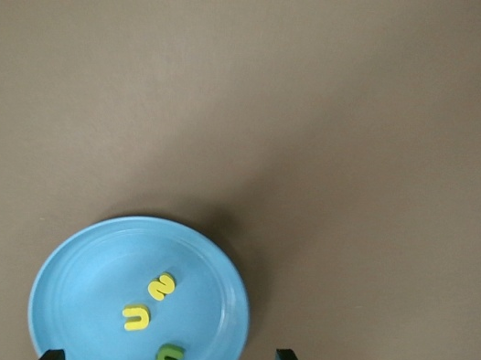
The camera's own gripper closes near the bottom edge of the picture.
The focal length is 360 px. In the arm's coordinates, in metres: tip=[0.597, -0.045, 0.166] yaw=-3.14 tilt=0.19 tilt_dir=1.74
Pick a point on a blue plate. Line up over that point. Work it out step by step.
Blue plate: pixel (101, 271)
Going straight down, the gripper lands at: (176, 243)
Gap right in the image ~ -0.069 m
Gap up in the image ~ -0.025 m
Image right, in the arm's axes = (cos(yaw), sin(yaw)) = (cos(-3.14), sin(-3.14)) = (-1.000, -0.002)
Image up, in the arm's axes = (-sin(yaw), cos(yaw)) = (0.002, -1.000)
Move = gap right * image right + gap up * image up = -0.069 * (-1.000, -0.002) + (-0.025) * (0.002, -1.000) = (0.069, 0.025) m
Goal = tip + move = (0.597, -0.045) + (0.069, 0.025) = (0.666, -0.020) m
Length of the move = sqrt(0.069**2 + 0.025**2) = 0.073 m
Lined up before moving (within 0.02 m)? 0.073 >= 0.02, so no
